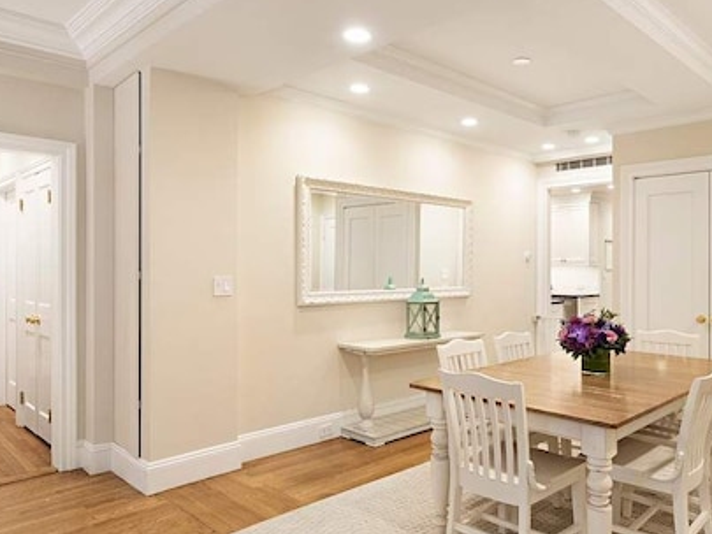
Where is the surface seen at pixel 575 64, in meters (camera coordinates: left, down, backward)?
(-1.52, -1.40, -3.94)

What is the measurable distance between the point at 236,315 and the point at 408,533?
5.82 ft

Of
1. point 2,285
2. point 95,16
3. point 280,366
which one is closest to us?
point 95,16

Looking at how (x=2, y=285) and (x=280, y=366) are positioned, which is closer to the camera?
(x=280, y=366)

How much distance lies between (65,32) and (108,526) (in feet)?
9.39

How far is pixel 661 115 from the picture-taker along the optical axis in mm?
4548

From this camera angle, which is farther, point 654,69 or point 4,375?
point 4,375

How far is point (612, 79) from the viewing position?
4235 millimetres

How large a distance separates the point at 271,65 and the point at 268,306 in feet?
5.34

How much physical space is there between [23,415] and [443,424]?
151 inches

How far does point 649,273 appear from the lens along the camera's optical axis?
4762mm

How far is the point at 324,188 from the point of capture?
4.50 meters

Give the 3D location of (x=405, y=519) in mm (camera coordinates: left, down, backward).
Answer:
(-262, 1309, -3042)

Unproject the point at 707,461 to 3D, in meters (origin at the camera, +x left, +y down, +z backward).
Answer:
(-1.56, 0.86, -2.48)

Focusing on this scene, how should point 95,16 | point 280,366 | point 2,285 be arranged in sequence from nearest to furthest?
point 95,16 → point 280,366 → point 2,285

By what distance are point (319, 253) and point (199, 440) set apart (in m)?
1.55

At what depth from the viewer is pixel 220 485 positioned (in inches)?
143

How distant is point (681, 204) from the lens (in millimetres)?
4580

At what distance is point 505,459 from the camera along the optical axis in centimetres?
238

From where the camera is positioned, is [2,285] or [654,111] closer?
[654,111]

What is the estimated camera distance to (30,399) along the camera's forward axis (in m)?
4.84

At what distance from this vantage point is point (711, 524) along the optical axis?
252 cm

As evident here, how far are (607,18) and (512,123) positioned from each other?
2169mm
